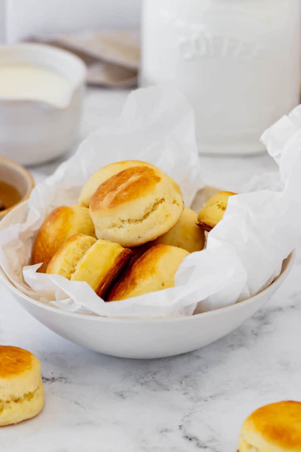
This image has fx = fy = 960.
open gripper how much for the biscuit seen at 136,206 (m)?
roughly 0.060 m

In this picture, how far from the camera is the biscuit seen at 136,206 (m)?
roughly 0.621 m

